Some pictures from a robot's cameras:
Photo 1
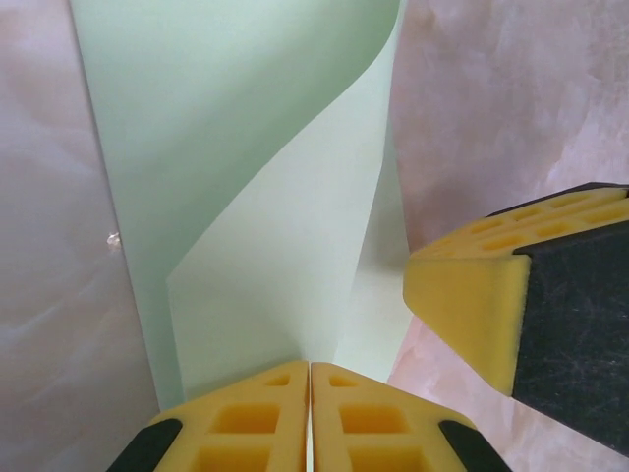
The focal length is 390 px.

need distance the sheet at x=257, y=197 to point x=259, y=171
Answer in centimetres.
0.7 centimetres.
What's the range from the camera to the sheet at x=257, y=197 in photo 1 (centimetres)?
10.7 centimetres.
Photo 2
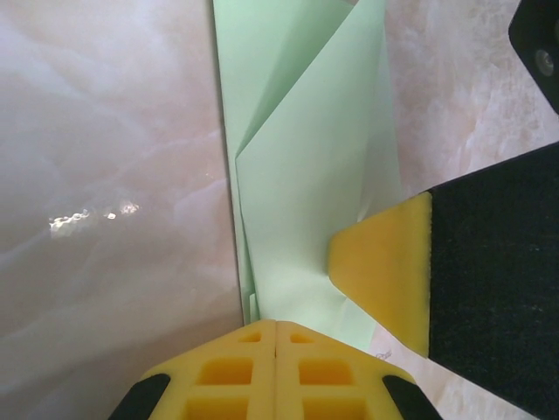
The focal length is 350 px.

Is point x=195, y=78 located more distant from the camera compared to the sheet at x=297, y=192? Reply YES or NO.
NO.
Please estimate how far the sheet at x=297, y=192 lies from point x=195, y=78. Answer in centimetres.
4.7 centimetres.
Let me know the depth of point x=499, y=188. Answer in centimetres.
6.1 centimetres.
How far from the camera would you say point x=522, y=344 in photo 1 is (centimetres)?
8.0 centimetres.
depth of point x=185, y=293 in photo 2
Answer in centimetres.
8.6 centimetres.
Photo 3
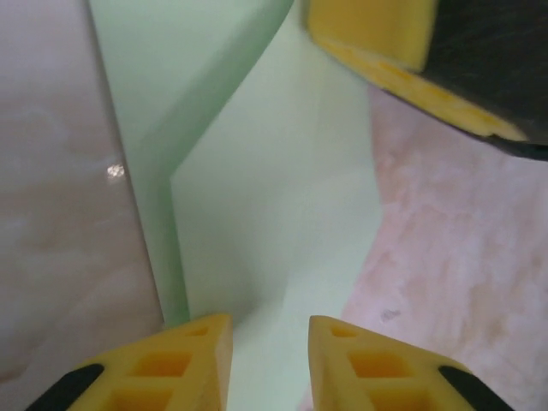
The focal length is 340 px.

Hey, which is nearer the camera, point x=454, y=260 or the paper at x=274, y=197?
The paper at x=274, y=197.
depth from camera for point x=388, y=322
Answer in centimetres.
15.5 centimetres.
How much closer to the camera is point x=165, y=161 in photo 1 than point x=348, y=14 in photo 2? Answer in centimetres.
4.1 centimetres.
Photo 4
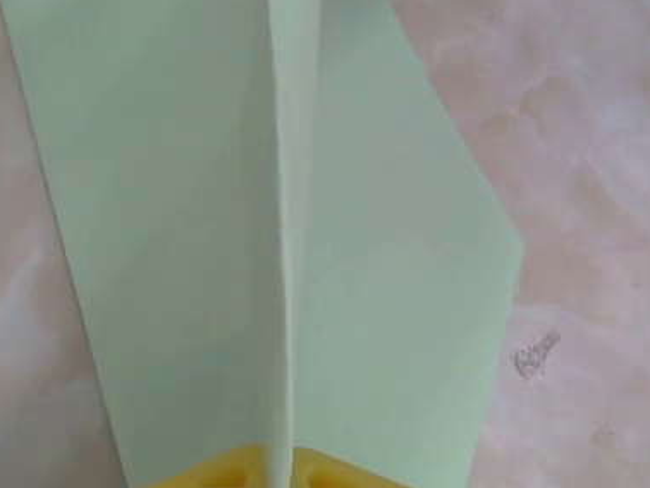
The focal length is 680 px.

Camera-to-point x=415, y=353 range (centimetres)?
13.9 centimetres.
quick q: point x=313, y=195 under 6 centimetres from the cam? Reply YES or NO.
NO.
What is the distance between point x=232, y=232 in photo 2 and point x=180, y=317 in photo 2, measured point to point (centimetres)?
2.6 centimetres.
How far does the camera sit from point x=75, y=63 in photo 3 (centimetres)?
7.8 centimetres.
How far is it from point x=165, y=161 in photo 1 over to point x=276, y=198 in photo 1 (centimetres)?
3.2 centimetres.
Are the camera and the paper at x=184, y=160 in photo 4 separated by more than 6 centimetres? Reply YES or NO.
YES.
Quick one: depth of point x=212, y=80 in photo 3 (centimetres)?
9.6 centimetres.
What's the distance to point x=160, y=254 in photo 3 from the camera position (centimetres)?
9.4 centimetres.
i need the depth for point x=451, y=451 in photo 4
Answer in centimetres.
13.3 centimetres.
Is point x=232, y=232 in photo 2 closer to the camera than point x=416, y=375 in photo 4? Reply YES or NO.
YES.
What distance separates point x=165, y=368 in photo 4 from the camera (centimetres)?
12.2 centimetres.
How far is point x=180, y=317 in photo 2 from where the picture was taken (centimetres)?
8.5 centimetres.
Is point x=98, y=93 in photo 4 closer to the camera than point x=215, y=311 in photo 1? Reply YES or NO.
NO.
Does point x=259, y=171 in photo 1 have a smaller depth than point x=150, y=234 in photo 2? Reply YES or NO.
NO.
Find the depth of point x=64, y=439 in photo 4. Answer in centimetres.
11.2 centimetres.
